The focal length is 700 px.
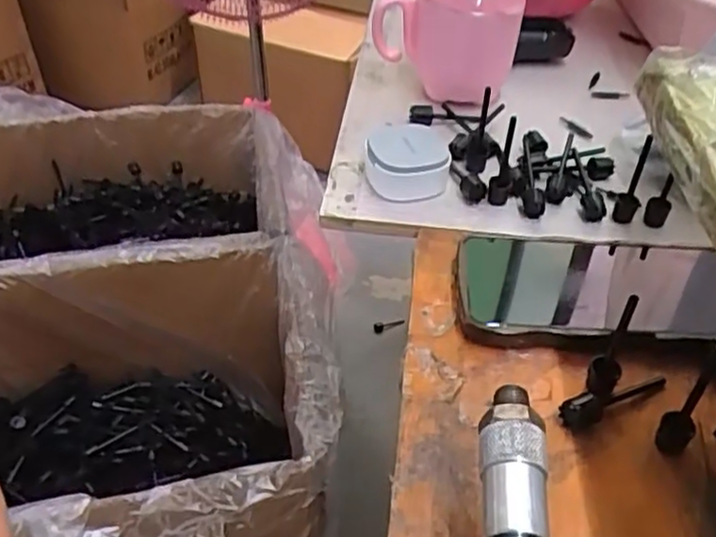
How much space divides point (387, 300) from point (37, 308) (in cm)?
67.9

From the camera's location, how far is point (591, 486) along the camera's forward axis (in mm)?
307

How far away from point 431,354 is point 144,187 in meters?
0.811

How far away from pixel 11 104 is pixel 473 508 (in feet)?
3.264

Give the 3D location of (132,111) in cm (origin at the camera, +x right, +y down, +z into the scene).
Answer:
(-33.1, -23.2, 105.0)

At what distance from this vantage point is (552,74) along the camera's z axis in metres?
0.597

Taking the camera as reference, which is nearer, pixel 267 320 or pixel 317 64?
pixel 267 320

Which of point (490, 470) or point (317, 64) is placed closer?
point (490, 470)

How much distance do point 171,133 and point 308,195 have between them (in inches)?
8.91

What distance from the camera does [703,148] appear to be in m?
0.251

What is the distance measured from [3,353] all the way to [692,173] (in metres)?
0.810

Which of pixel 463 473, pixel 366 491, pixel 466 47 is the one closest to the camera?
pixel 463 473

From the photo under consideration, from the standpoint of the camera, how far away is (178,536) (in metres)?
0.574

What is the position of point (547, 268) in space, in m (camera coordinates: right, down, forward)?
(0.123, 0.000, 0.442)

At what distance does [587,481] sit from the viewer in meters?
0.309

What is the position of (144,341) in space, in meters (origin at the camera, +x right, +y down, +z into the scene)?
(-0.252, 0.087, 0.846)

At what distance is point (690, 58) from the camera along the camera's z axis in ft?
0.974

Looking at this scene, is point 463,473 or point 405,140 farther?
point 405,140

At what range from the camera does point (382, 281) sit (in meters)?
1.404

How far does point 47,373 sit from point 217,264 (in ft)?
0.846

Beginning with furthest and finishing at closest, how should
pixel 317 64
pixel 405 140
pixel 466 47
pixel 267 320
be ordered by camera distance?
1. pixel 317 64
2. pixel 267 320
3. pixel 466 47
4. pixel 405 140

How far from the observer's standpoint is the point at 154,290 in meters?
0.834

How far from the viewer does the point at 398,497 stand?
30.2 cm
